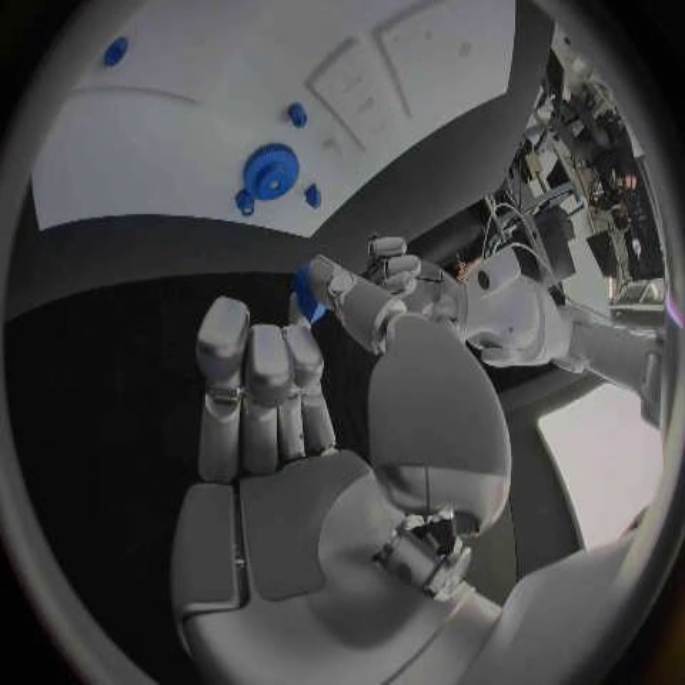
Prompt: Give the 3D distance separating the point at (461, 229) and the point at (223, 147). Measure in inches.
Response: Estimated: 65.9in.

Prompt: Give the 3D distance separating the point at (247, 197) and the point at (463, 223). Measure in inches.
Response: Estimated: 63.1in.

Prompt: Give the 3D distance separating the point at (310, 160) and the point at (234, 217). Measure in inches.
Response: Estimated: 4.4in.

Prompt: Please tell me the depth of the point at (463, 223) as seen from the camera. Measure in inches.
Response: I'd estimate 47.1in.

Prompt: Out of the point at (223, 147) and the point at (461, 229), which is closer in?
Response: It's the point at (223, 147).

